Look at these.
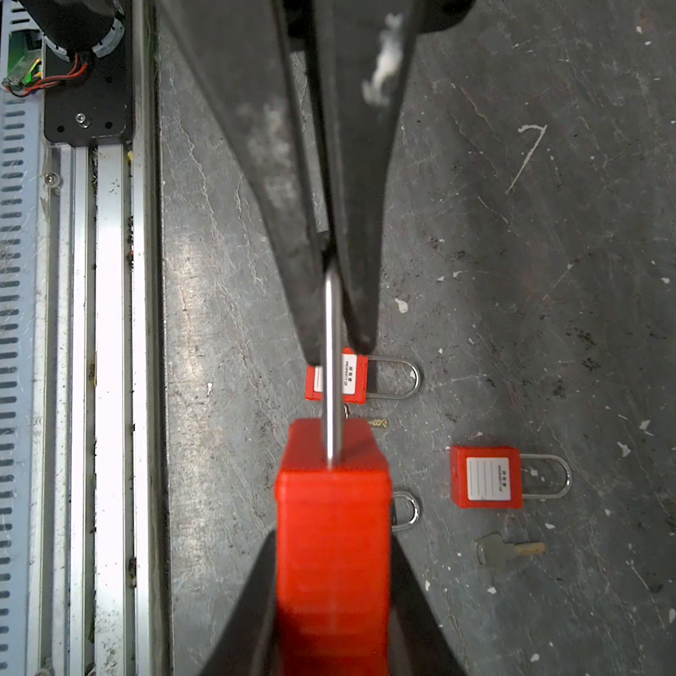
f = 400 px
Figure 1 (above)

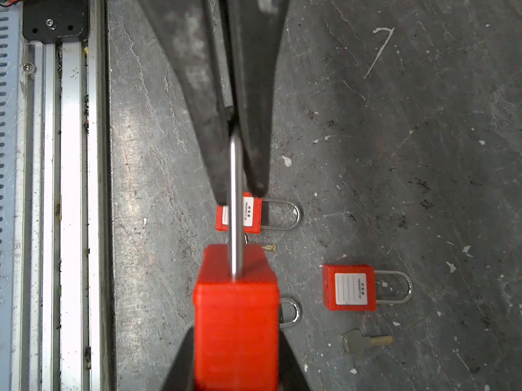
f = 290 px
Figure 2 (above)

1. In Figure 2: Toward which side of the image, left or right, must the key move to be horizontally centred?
left
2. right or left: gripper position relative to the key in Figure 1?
left
